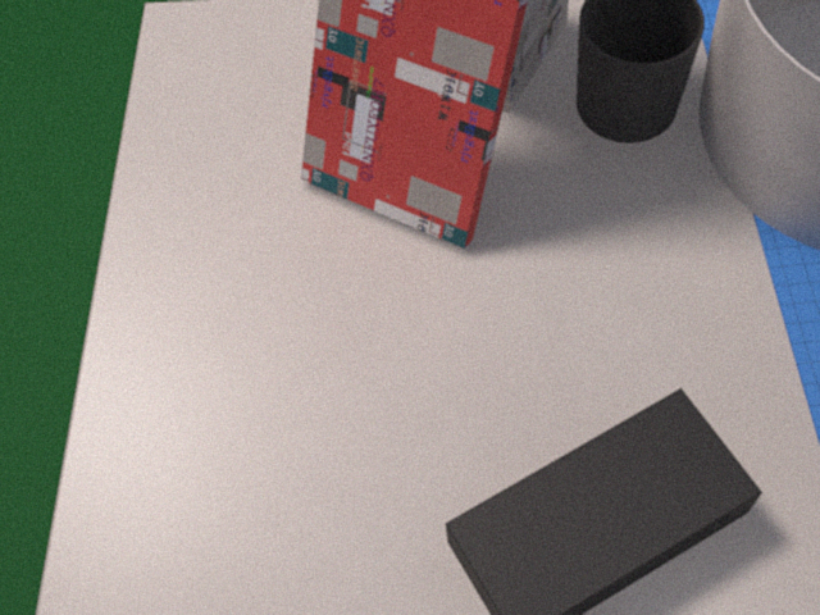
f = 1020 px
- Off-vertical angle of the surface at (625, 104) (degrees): 3
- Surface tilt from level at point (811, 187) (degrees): 88
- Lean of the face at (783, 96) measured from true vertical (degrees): 1
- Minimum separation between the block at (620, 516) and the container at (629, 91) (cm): 16
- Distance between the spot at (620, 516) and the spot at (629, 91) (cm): 22
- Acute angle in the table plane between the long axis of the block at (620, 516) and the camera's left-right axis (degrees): 29
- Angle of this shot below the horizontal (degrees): 61
